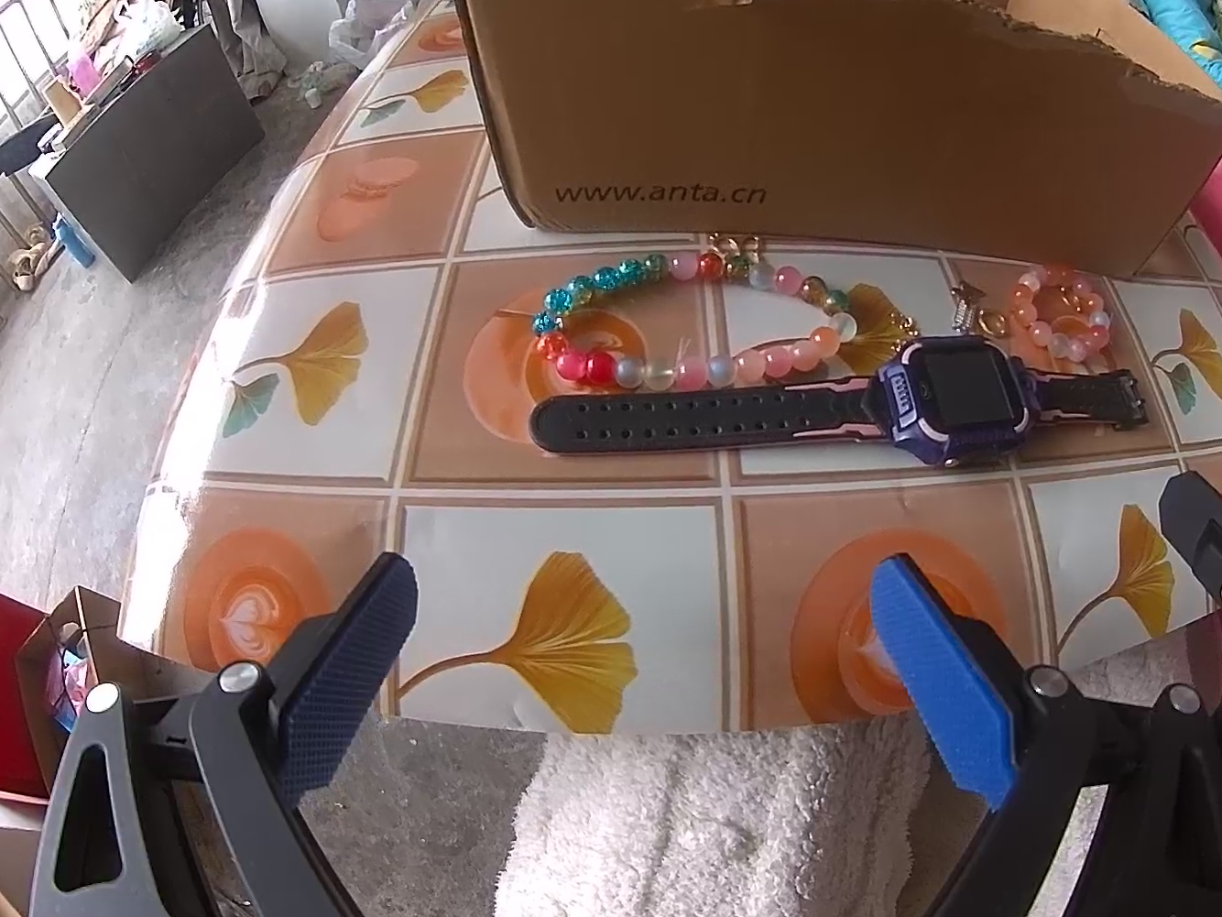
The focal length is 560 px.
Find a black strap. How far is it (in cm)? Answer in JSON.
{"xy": [766, 413], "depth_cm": 16.8}
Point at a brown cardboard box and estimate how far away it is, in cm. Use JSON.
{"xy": [725, 53], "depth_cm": 14.0}
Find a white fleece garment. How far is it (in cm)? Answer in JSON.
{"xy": [684, 856], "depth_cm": 13.5}
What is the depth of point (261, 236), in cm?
23.6
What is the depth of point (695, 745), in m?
0.149
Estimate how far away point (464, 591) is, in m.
0.150
